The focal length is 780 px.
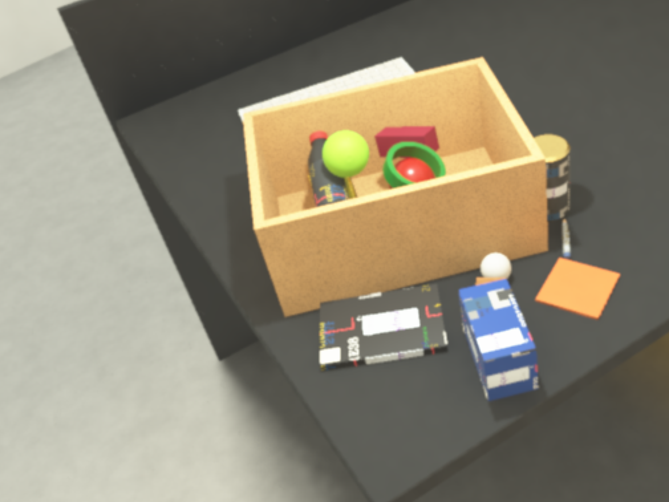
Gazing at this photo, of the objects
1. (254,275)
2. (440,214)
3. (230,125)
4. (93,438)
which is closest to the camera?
(440,214)

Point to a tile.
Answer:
(578, 288)

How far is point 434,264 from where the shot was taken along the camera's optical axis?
1.123 meters

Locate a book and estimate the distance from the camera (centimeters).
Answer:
(381, 327), 107.7 centimeters

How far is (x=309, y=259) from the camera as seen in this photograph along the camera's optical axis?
1083 millimetres

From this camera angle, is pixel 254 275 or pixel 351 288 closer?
pixel 351 288

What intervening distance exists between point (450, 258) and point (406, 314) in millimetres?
108

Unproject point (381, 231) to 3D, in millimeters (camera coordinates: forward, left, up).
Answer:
(1069, -65, 27)

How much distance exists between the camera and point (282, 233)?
104.6 centimetres

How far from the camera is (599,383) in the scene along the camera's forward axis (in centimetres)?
186.8

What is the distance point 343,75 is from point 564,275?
75.2 cm

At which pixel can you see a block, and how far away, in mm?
(405, 136), 1197 mm

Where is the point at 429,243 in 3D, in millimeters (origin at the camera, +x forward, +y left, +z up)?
(1095, -135, 10)

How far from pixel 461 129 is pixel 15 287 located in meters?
1.806

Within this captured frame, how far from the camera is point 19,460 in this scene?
81.60 inches

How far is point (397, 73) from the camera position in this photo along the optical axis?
157.0cm

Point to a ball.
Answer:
(495, 266)

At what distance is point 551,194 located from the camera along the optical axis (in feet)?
3.749

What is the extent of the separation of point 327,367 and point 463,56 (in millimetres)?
836

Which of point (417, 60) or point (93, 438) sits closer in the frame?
point (417, 60)

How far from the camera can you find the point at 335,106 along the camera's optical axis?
1.261m
